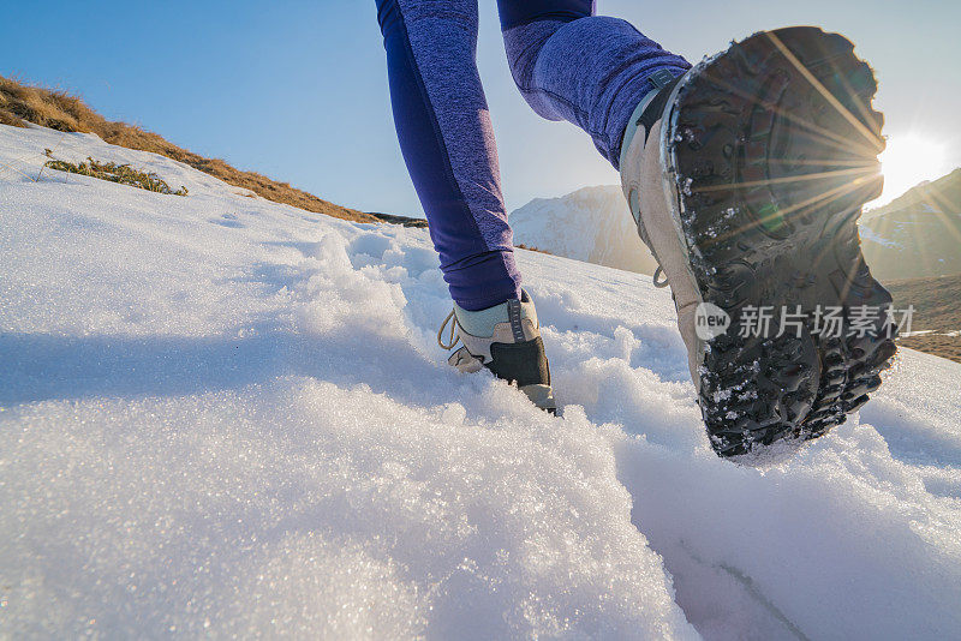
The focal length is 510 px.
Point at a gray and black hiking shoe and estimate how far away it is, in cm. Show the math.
Location: (765, 232)
Endpoints: (751, 37), (783, 437)
Span in the image = sqrt((783 - 751)**2 + (437 - 37)**2) = 401 px
True span ~ 25.0 cm
Depth = focal length * true span / span in the image = 510 * 25.0 / 401 = 31.8 cm
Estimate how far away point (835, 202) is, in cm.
31.8
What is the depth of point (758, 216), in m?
0.317
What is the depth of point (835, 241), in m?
0.320
